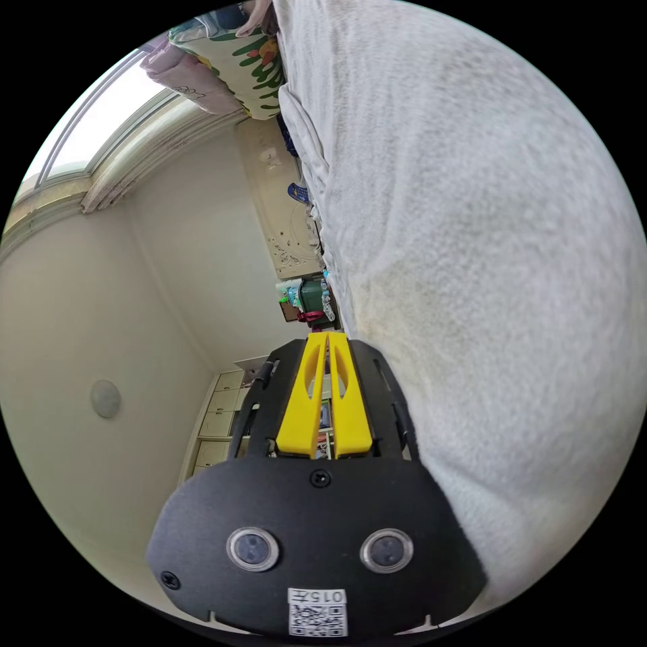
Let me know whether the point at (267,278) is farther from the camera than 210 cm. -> yes
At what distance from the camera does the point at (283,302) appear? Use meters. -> The z-distance from the camera to the point at (283,302) is 3.711 m.
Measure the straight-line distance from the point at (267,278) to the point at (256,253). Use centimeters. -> The vector from the point at (267,278) to the point at (256,253) has a length of 52.4 cm.
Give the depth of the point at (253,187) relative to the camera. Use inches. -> The camera is separated from the point at (253,187) by 93.8 in.
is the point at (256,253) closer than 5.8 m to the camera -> yes
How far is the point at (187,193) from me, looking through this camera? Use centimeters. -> Along the camera's viewing axis, the point at (187,193) is 212.2 cm out.
